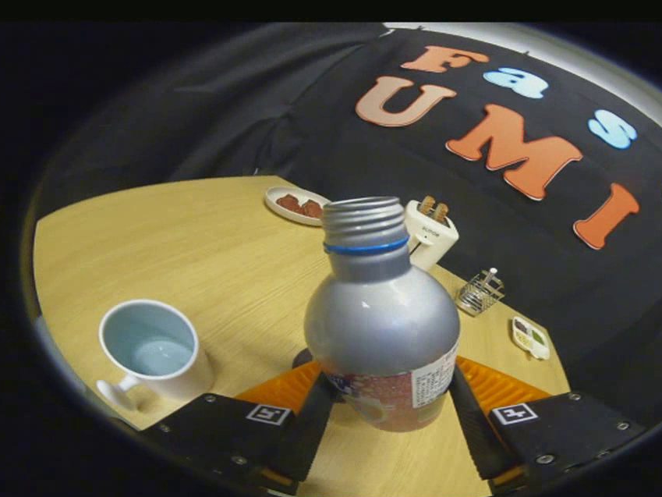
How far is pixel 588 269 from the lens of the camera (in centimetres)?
50.1

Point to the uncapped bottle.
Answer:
[381,324]

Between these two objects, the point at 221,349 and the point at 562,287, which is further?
the point at 562,287

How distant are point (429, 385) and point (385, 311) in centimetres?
5.0

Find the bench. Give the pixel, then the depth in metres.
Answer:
(208,246), 0.373 metres

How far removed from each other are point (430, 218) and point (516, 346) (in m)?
0.455

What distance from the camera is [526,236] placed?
60.8cm

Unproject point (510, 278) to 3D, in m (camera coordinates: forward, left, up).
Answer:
(0.662, -0.579, -0.108)

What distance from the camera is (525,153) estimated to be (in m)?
0.546

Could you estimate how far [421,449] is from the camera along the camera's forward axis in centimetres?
19.1

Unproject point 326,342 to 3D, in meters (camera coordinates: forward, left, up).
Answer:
(0.094, 0.003, -0.043)

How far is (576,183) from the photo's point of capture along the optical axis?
473 millimetres

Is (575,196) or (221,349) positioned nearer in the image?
(221,349)

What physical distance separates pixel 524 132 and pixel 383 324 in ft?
2.786

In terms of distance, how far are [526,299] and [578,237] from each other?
0.318m

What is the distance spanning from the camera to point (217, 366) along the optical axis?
205 millimetres

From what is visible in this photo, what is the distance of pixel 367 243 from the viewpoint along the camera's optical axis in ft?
0.277

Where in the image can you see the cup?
(150, 351)

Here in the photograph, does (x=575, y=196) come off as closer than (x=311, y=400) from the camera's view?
No

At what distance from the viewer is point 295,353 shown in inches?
10.91
